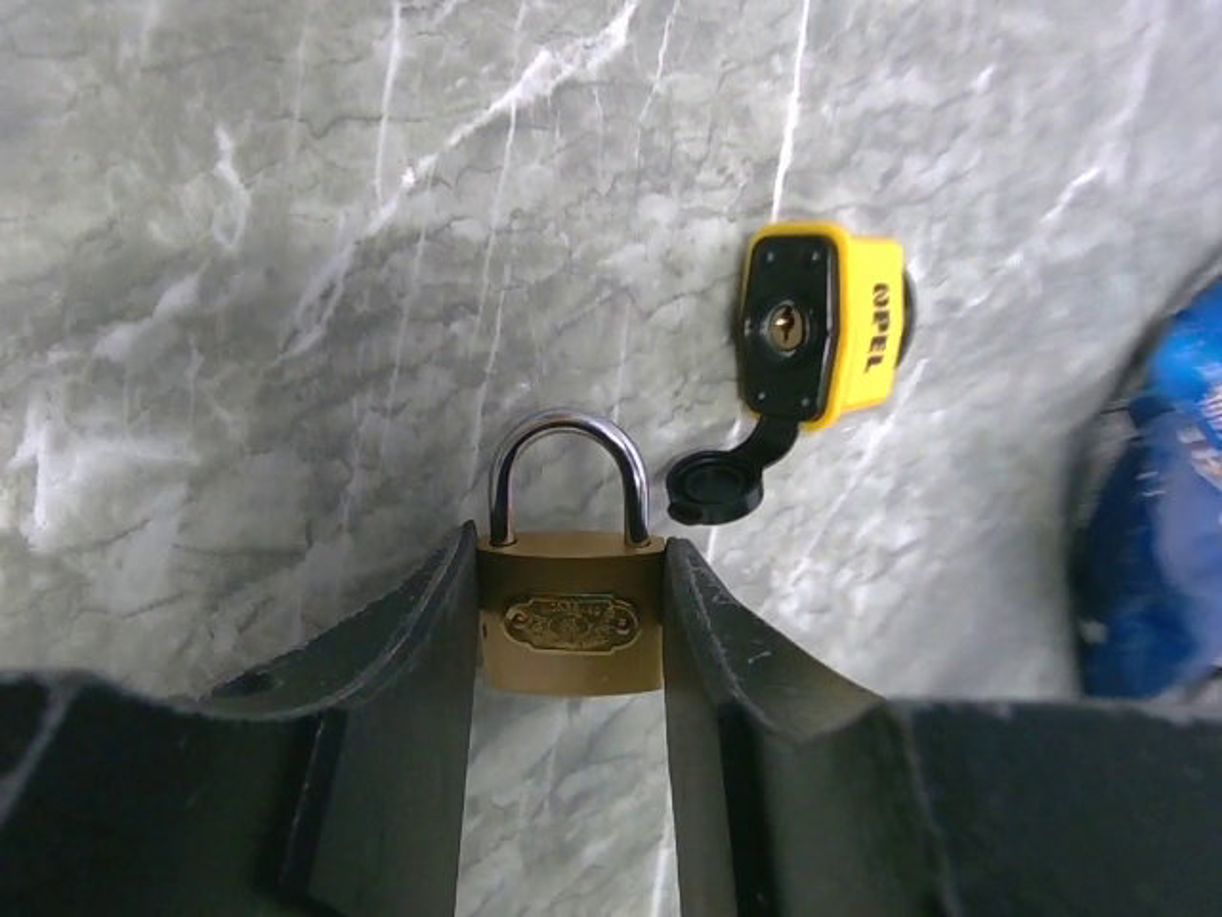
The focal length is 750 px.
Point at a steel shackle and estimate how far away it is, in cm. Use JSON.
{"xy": [548, 421], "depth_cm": 13.8}
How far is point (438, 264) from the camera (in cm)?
14.4
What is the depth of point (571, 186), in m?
0.160
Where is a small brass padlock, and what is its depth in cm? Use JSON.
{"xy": [569, 600], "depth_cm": 13.9}
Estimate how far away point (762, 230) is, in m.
0.184
